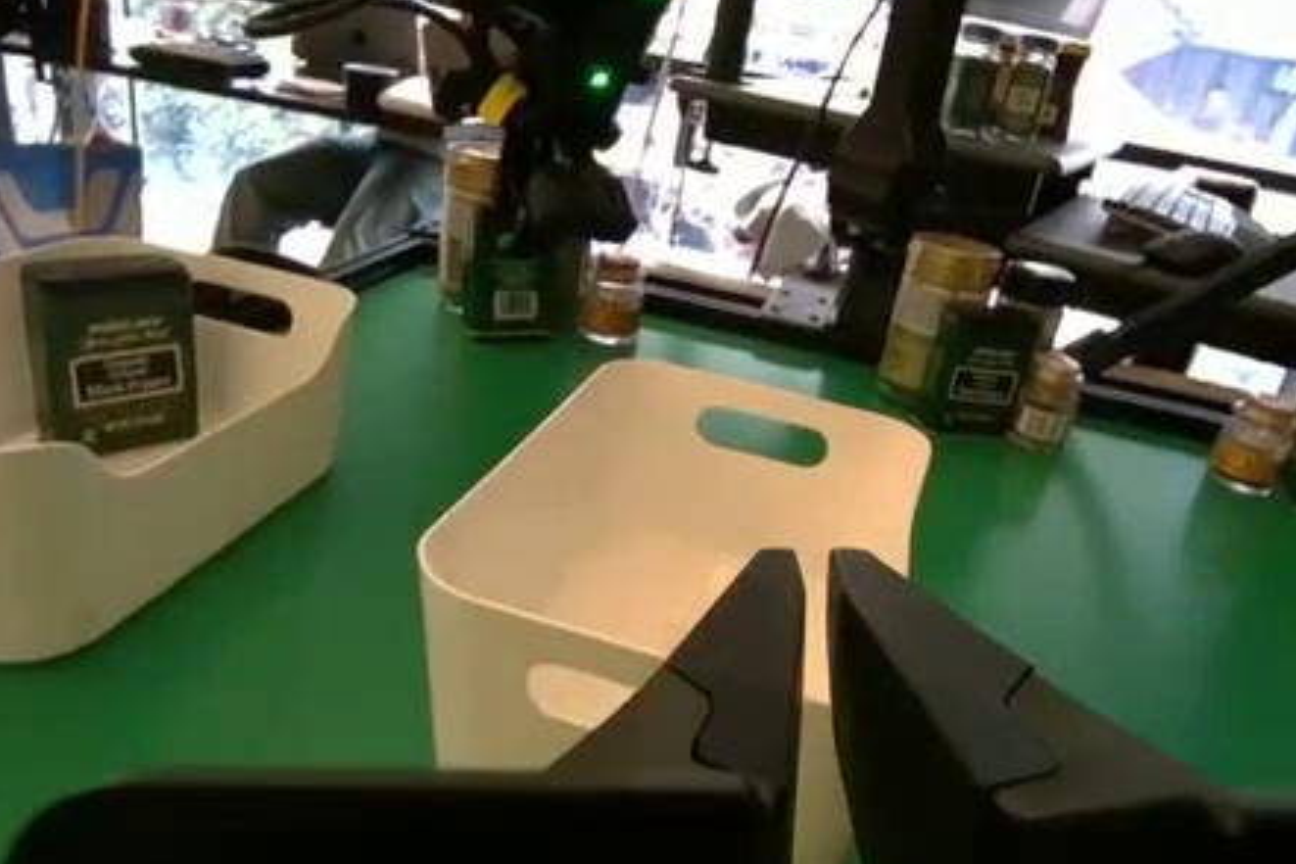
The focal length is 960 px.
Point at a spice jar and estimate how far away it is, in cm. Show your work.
Pixel: (1256, 439)
Edge pixels: (1231, 488), (1280, 398)
Size in the image = sqrt((1280 - 1231)**2 + (488 - 398)**2) = 102 px
True size ~ 6.5 cm
Depth = focal length * true size / size in the image = 960 * 6.5 / 102 = 61.2 cm
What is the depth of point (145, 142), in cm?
294.3
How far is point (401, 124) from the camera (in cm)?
209.5
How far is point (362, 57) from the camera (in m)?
2.223
